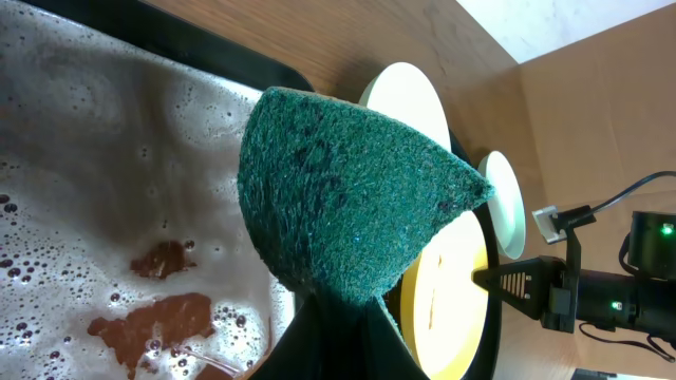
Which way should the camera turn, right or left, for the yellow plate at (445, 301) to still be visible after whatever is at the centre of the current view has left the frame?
right

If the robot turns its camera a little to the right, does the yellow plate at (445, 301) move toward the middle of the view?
yes

